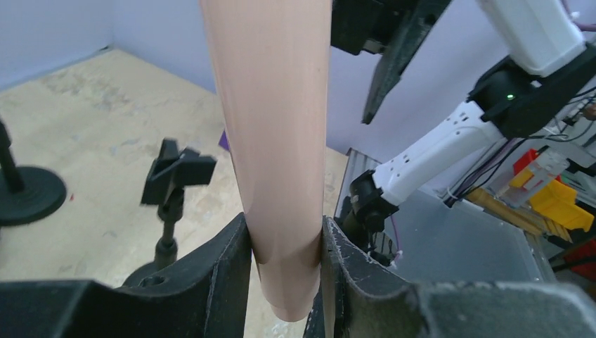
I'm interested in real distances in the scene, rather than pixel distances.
Q: how far away is the spot at column 319, row 313 from the spot at column 575, row 151
A: Approximately 67 cm.
Q: how far away is the spot at column 79, row 65 from the spot at column 39, row 200
A: Approximately 43 cm.
Q: how far away is the spot at column 9, row 178 from the spot at column 168, row 241
A: Approximately 29 cm.
Q: camera to the spot at column 39, row 200 distance pls
A: Maybe 45 cm.
Q: How far does the camera sit from the spot at column 168, row 241?
A: I'd estimate 32 cm.
